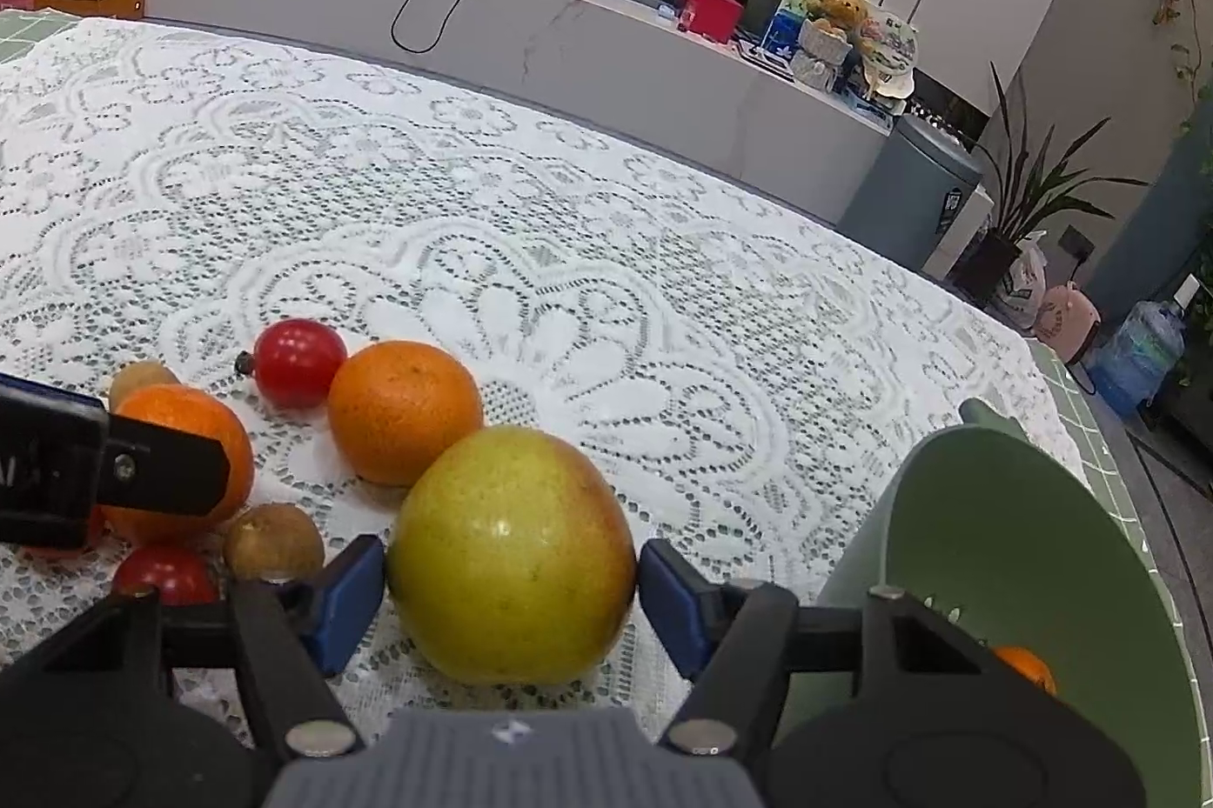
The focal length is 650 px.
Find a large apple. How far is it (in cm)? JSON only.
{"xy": [511, 557], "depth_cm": 12.5}
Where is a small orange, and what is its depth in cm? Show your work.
Location: (404, 401)
Edge pixels: (342, 453), (454, 359)
Size in the image = √((454 - 342)² + (453 - 359)²) = 146 px
True size ≈ 4.5 cm
Depth = focal length · true size / size in the image = 650 · 4.5 / 146 = 20.0 cm
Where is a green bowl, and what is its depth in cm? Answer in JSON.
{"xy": [980, 526], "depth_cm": 19.9}
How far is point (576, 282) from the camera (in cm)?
31.3
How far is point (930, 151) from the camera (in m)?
1.188
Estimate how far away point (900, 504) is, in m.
0.174
